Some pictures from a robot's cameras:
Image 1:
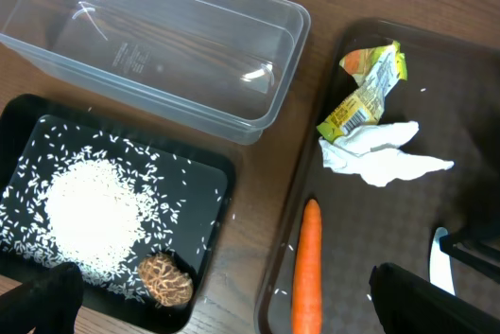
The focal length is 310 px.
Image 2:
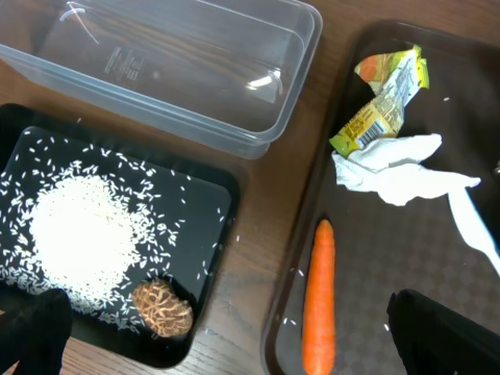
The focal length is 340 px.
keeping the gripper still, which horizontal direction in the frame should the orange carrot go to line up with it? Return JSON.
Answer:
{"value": "left"}
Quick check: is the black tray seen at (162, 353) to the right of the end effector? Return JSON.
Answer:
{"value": false}
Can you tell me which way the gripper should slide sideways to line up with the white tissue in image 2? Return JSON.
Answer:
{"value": "right"}
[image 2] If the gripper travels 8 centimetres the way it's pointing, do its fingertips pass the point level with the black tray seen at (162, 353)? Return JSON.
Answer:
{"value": false}
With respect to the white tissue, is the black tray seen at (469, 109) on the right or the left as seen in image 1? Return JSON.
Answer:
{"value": "right"}
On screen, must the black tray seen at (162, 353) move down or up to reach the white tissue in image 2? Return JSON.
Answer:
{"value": "up"}
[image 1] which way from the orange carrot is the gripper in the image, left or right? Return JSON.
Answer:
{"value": "left"}
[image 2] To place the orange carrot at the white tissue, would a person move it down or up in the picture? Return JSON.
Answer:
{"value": "up"}
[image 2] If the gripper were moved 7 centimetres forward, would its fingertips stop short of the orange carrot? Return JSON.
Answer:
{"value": true}
